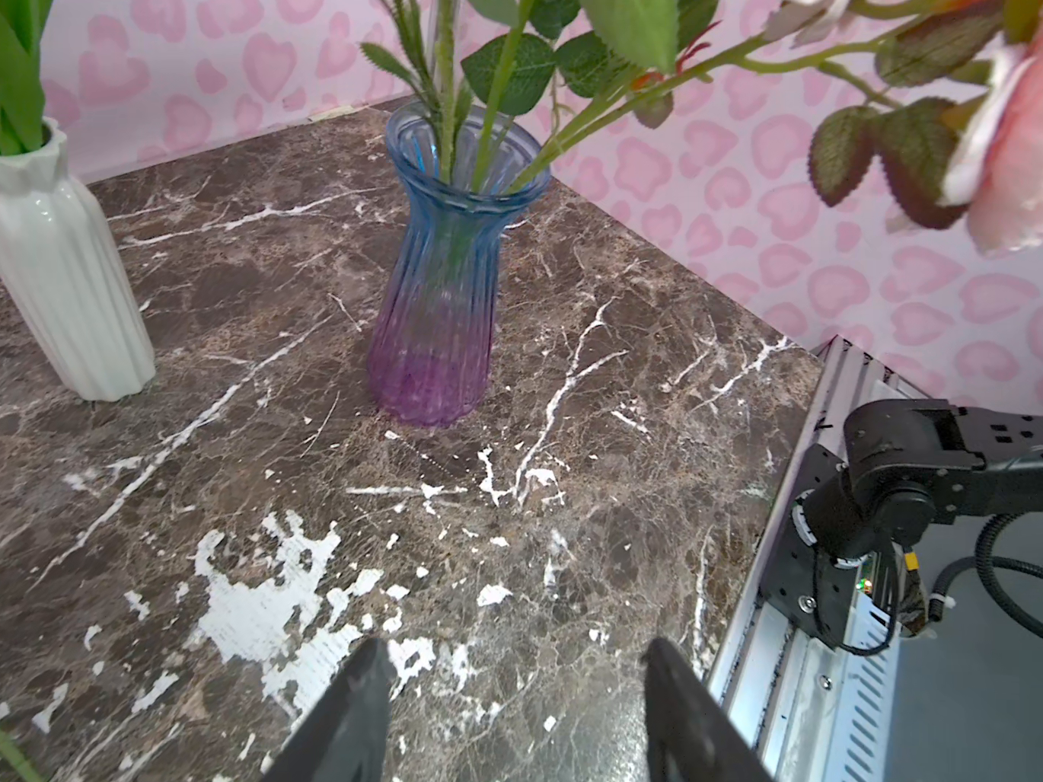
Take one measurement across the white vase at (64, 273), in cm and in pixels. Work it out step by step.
True size: about 17.5 cm
Edges: (6, 156), (125, 395)
Size in pixels = sqrt((125 - 6)^2 + (395 - 156)^2) = 267 px
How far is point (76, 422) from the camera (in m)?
0.371
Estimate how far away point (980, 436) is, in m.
0.367
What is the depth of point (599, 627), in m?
0.379
